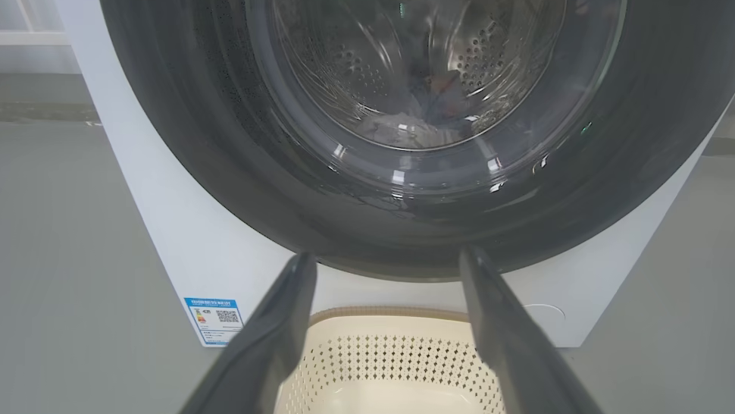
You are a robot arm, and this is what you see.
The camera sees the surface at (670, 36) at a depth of 240 mm.
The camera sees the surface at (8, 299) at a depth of 627 mm.
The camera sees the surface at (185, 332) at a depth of 598 mm.
